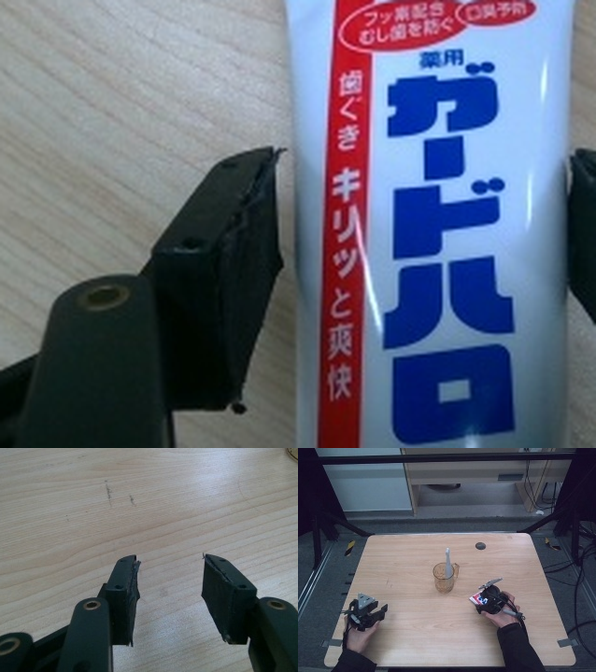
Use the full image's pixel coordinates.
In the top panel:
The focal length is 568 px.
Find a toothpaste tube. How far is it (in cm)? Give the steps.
Position in the image: (435, 233)
Opposite edges: (298, 224), (563, 224)
Apparent size = 563 − 298 = 265 px
Real size ≈ 4.2 cm
Depth = focal length × real size / apparent size = 568 × 4.2 / 265 = 9.0 cm
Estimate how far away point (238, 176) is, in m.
0.09
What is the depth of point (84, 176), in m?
0.12
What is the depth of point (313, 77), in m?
0.09
